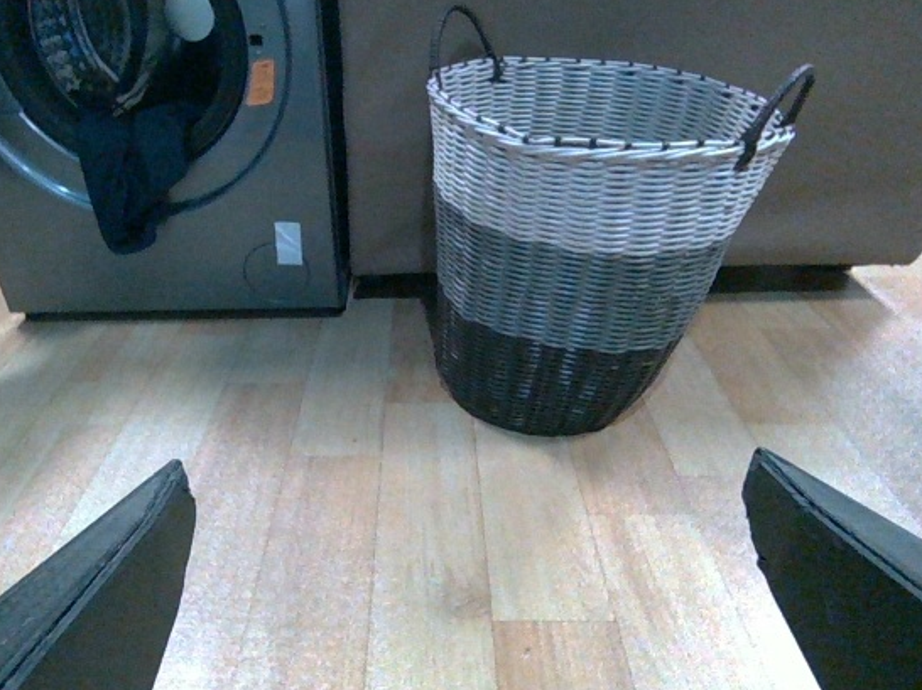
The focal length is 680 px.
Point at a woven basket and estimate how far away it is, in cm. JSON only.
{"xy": [596, 183], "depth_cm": 70.1}
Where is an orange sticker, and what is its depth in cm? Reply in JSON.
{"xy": [264, 73], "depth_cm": 94.4}
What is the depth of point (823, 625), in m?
0.084
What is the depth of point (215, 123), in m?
0.985
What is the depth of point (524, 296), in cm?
80.6
